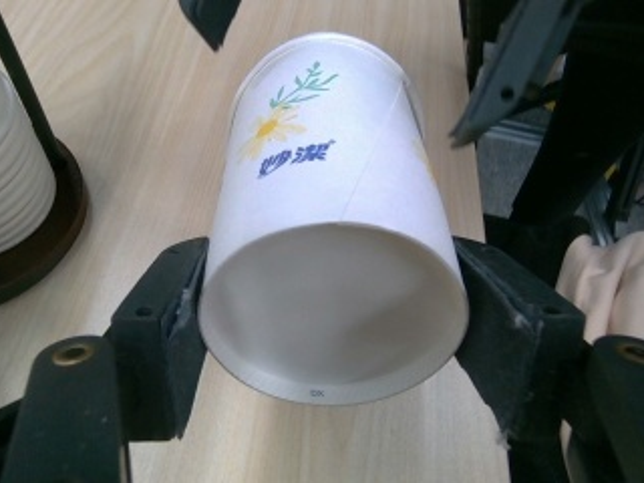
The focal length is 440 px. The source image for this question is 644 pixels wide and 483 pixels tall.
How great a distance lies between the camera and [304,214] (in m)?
0.065

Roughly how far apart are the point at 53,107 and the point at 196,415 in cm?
19.2

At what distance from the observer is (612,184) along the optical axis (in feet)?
4.202

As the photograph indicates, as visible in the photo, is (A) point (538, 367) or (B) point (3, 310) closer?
(A) point (538, 367)

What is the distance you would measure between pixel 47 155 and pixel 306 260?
18.4cm

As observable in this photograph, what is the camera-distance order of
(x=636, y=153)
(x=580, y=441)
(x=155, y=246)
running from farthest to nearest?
(x=636, y=153), (x=155, y=246), (x=580, y=441)

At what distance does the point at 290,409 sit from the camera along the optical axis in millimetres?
180

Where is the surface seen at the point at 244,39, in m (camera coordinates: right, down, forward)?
(-0.055, -0.143, 0.305)

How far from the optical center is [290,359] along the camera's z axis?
81mm

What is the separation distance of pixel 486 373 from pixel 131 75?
0.269 meters

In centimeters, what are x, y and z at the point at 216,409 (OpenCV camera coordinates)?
(-4.3, 6.8, 17.4)

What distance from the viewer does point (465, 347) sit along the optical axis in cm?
8.5

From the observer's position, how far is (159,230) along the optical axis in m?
0.211

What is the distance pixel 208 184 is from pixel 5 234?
98 mm

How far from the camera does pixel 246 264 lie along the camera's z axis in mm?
68

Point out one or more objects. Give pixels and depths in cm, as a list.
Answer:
- cup [333, 272]: 7.0 cm

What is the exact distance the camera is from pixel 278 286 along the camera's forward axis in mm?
71

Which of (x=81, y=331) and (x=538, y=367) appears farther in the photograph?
(x=81, y=331)
